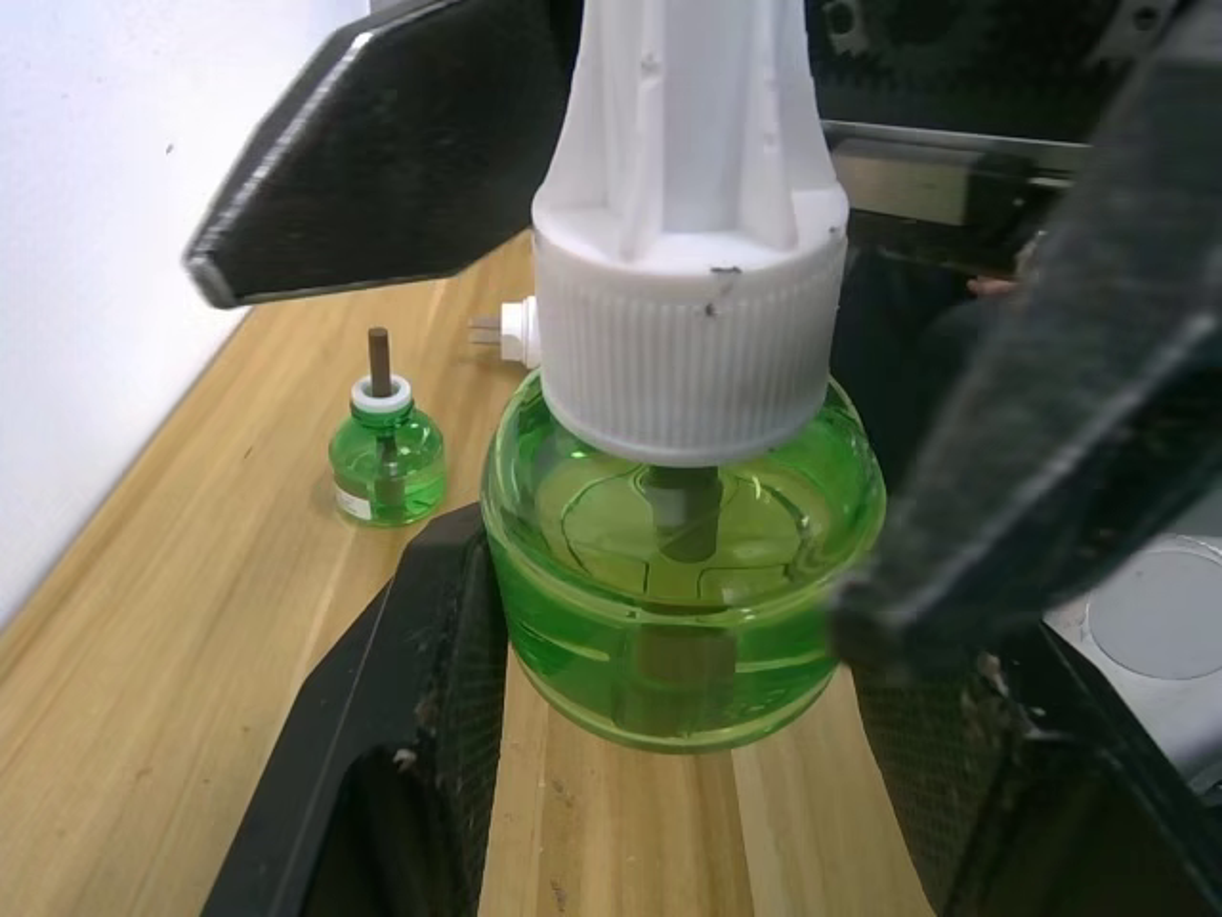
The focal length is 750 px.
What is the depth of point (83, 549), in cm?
26.3
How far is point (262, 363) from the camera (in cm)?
35.9
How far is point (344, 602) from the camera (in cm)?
25.8
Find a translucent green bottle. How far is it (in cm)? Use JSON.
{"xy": [652, 635], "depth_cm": 7.0}
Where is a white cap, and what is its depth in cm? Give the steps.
Position in the image: (694, 205)
Edge pixels: (537, 233), (844, 233)
Size in pixels = 844 - 537 = 307 px
True size ≈ 2.4 cm
Distance = focal length × true size / size in pixels = 750 × 2.4 / 307 = 5.9 cm
